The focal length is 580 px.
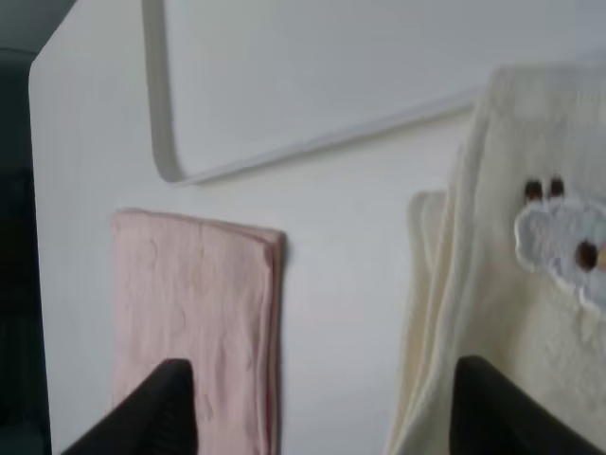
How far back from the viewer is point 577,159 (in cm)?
18.7

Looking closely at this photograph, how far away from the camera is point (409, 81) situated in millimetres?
242

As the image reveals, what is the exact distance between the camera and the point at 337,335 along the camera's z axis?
281 mm

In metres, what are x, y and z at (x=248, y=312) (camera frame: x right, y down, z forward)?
(-0.032, 0.047, 0.327)

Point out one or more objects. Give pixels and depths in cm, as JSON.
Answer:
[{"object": "pink towel", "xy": [190, 313], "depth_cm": 38.3}, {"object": "cream towel", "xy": [511, 313], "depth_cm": 21.1}]

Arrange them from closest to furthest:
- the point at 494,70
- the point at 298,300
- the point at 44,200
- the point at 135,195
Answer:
the point at 494,70, the point at 298,300, the point at 135,195, the point at 44,200

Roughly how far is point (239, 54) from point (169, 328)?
0.197m

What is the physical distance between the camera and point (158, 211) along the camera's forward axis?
42.1 cm

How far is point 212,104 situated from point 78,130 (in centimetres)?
24.3

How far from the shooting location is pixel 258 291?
0.319 meters

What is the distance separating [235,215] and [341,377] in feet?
0.386

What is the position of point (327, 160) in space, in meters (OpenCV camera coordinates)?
(0.011, -0.033, 0.278)

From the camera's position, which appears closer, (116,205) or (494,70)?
(494,70)

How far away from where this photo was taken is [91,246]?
0.537 meters

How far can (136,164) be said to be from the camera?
0.444 m

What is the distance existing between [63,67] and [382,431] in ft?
1.547

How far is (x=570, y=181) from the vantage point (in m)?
0.189

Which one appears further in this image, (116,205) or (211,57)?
(116,205)
